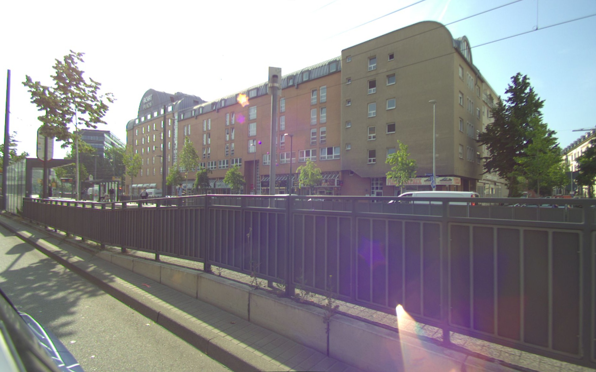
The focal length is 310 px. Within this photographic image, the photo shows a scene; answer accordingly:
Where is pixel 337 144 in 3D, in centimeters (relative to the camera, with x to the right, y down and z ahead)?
(575, -507, 4047)

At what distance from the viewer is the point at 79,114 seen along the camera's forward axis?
10500 mm

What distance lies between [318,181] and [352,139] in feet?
22.6

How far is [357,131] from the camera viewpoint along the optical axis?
124ft

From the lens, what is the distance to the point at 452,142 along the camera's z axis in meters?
30.6

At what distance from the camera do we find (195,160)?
26067 mm

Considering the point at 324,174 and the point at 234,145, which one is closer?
the point at 324,174

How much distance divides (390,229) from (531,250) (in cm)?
422

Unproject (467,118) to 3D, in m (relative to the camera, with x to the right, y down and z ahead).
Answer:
(19.30, -7.20, 34.41)

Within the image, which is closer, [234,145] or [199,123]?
[234,145]

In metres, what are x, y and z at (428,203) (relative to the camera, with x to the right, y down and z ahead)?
(6.43, 0.85, 14.78)

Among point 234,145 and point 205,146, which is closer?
point 234,145

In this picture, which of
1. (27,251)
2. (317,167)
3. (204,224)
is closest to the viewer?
(27,251)

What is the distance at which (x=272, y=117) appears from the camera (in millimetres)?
3259

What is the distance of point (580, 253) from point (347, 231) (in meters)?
6.99

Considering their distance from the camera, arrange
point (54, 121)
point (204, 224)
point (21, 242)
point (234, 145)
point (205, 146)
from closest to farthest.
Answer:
point (21, 242) < point (54, 121) < point (204, 224) < point (234, 145) < point (205, 146)

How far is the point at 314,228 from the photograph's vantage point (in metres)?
13.7

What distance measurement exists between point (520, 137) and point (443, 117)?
723 cm

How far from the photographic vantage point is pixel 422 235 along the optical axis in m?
10.7

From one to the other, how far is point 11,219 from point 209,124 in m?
48.0

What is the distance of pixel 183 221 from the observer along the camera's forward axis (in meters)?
17.9

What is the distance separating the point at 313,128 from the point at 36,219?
116ft

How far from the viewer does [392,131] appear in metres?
37.8
